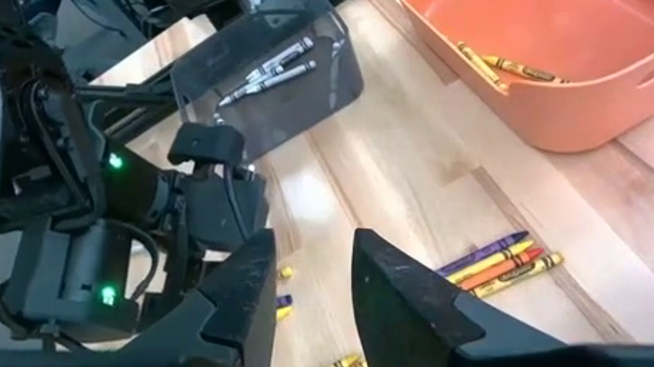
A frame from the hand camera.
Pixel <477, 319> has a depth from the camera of 7 cm.
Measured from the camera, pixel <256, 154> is 52 cm away.
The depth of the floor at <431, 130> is 46 cm.
